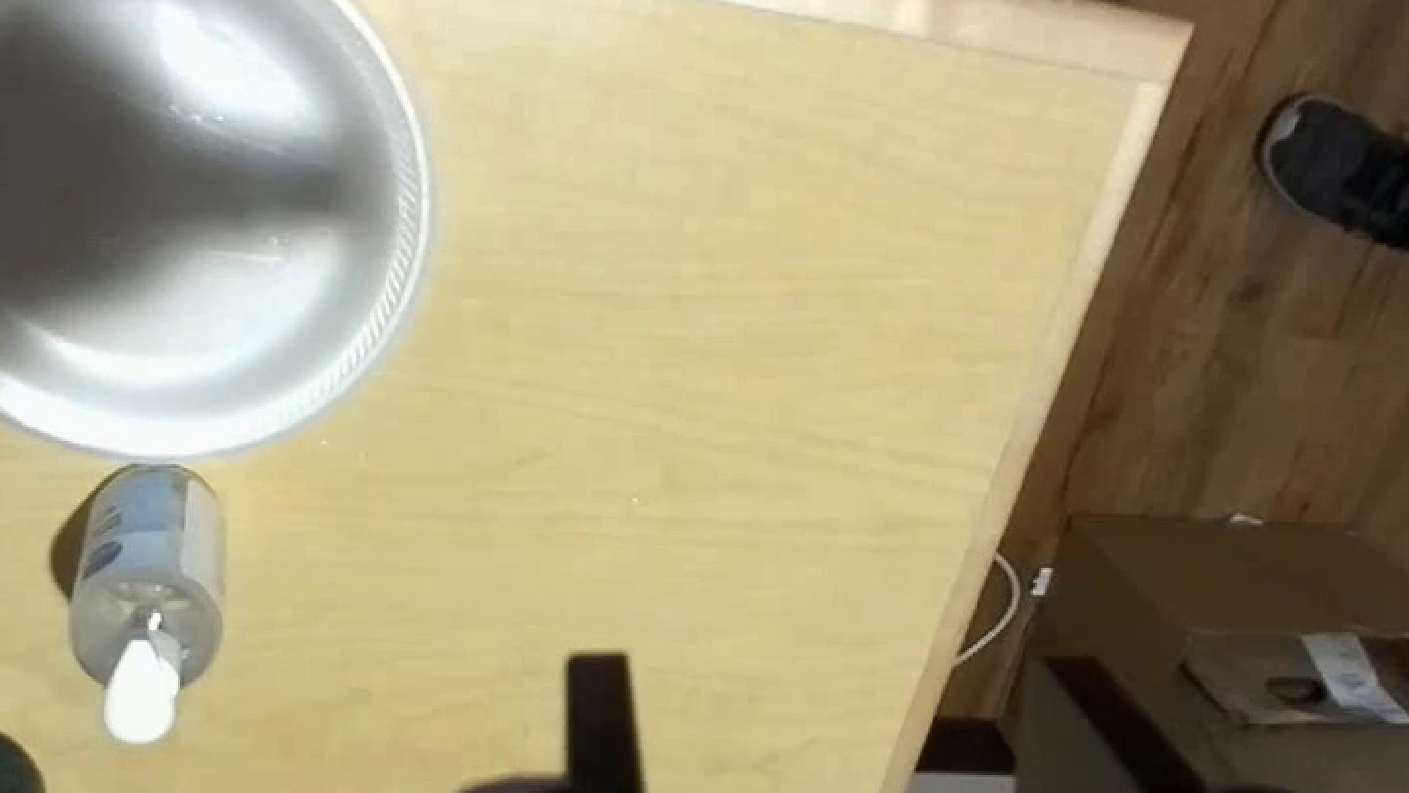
Is the bottle less wide than 40 millimeters? Return a boolean.
false

Does the bottle need to move down or up in the image so that it reaches the plate seen at column 137, row 186?
up

what sideways direction should the bottle move in to be centred in the image horizontally?
right

Should the plate seen at column 137, row 186 be moved right or left so that it lands in the horizontal middle of the photo?
right

